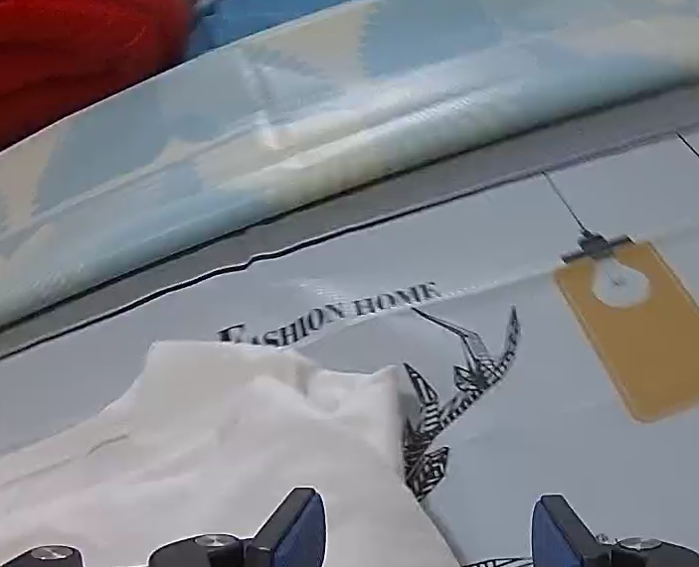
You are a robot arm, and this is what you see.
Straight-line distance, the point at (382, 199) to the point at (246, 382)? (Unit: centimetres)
16.5

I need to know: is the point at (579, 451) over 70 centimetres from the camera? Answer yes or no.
no

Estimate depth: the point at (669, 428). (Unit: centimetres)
29.9

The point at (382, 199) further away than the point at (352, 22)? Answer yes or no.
no

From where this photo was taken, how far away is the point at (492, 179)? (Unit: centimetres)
46.3

